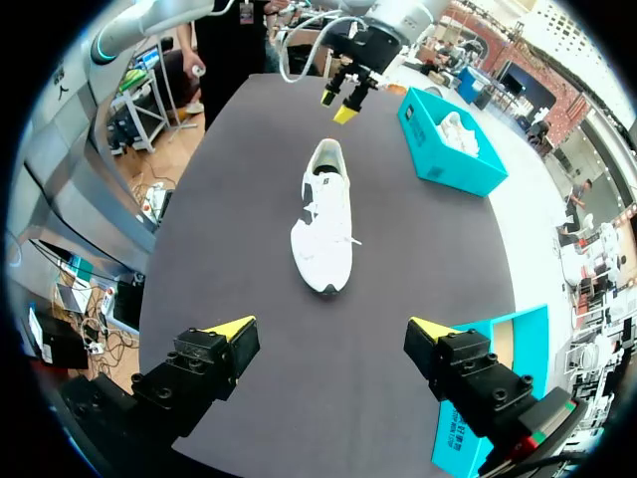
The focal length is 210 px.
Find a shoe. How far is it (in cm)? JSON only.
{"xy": [321, 239], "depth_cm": 34.5}
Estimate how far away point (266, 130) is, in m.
0.521
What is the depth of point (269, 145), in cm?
49.8
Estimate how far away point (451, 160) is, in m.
0.466
